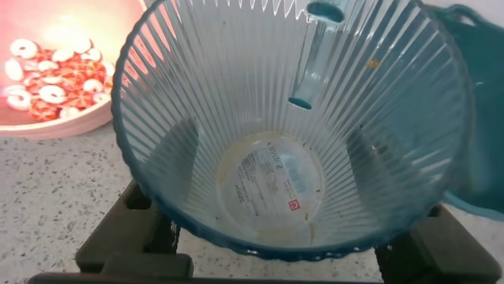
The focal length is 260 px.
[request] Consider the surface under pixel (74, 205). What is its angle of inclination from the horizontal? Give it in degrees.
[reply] about 0 deg
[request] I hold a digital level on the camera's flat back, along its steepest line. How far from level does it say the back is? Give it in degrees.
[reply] about 25 deg
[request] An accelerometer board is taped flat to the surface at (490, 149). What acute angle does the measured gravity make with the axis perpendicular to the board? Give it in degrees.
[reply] about 63 deg
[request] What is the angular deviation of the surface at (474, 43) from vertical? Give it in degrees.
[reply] about 18 deg
